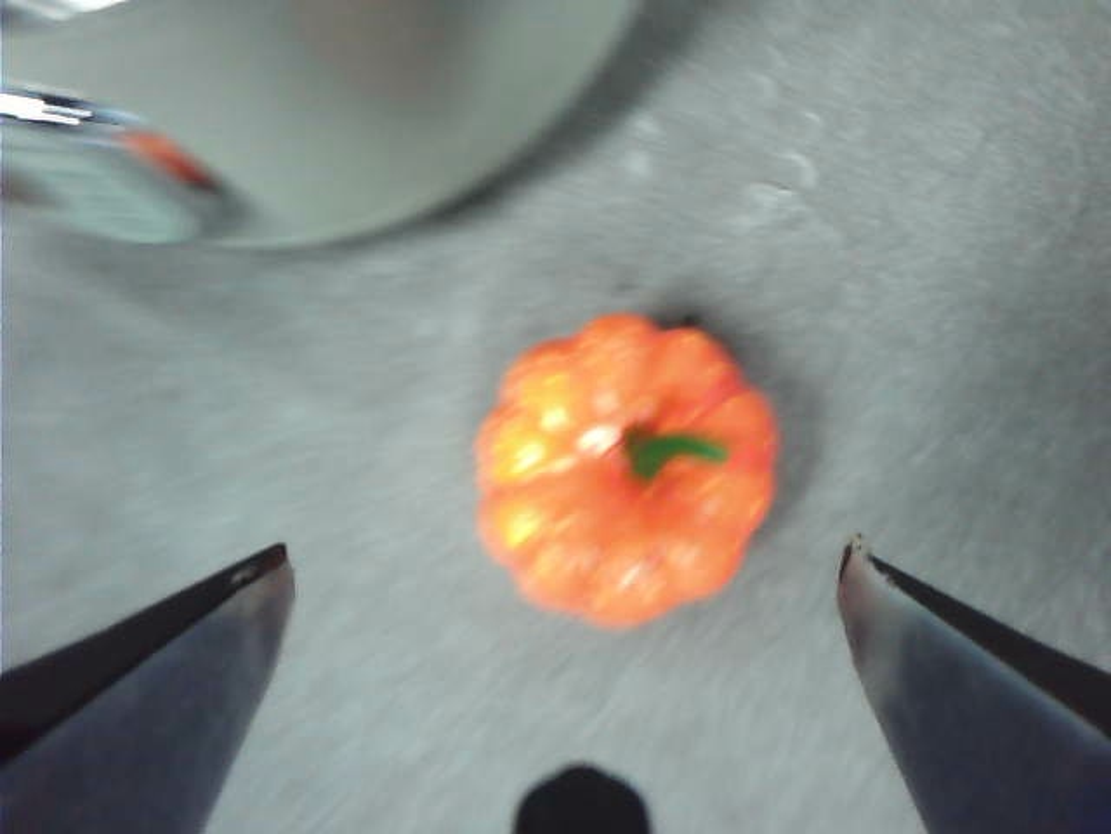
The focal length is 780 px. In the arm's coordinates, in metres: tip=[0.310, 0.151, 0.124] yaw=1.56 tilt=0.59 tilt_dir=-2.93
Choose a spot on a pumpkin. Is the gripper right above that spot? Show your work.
Pumpkin: pixel (625, 466)
Where the gripper would land: (601, 568)
Gap right in the image ≈ 0.006 m
Gap up in the image ≈ 0.025 m
Image right, in the arm's axes = (cos(yaw), sin(yaw)) = (cos(1.56), sin(1.56)) = (0.011, 1.000)
Image up, in the arm's axes = (-sin(yaw), cos(yaw)) = (-1.000, 0.011)
Move = gap right × image right + gap up × image up = 0.006 × (0.011, 1.000) + 0.025 × (-1.000, 0.011) = (-0.025, 0.006) m
New position = tip + move = (0.310, 0.151) + (-0.025, 0.006) = (0.285, 0.157) m
Length of the move = √((-0.025)² + 0.006²) = 0.026 m
Lined up (within 0.02 m)? 0.026 ≥ 0.02, so no
